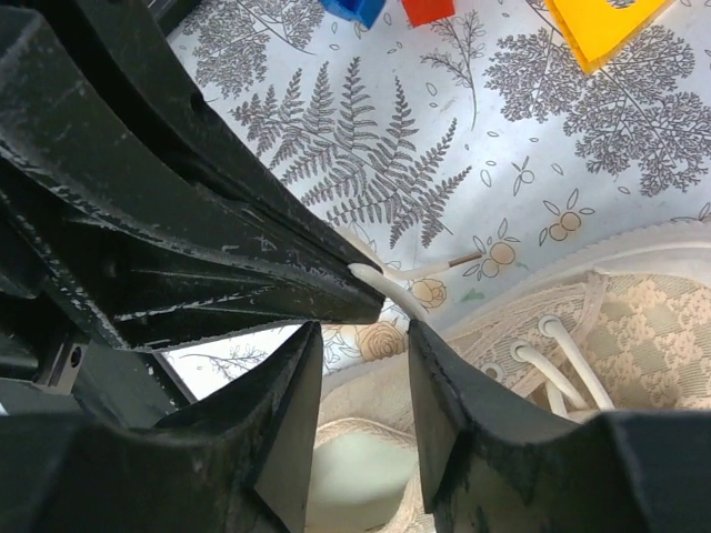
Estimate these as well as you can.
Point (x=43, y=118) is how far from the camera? Point (x=43, y=118) sits about 0.078 metres away.
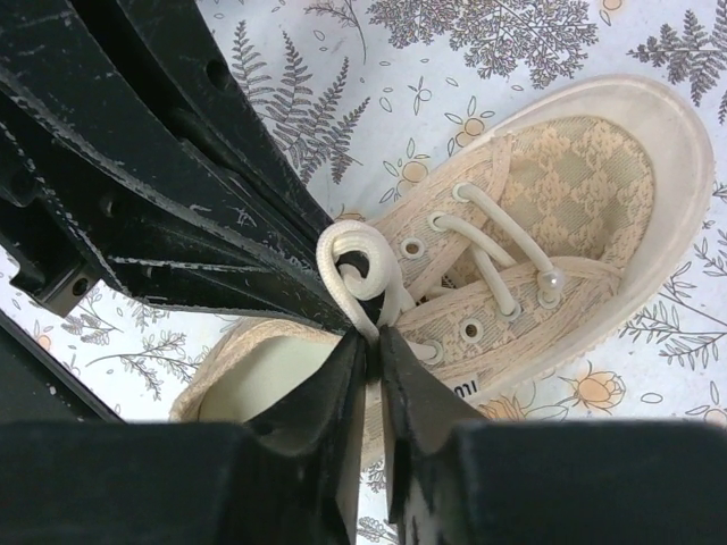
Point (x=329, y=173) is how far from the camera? Point (x=329, y=173) sits about 0.262 metres away.
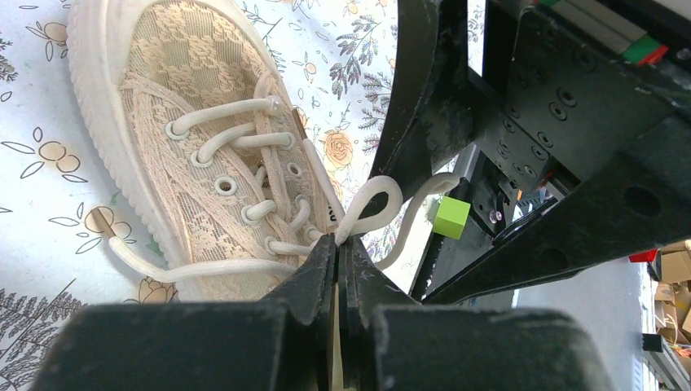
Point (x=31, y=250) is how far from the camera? Point (x=31, y=250) sits about 0.148 metres away.
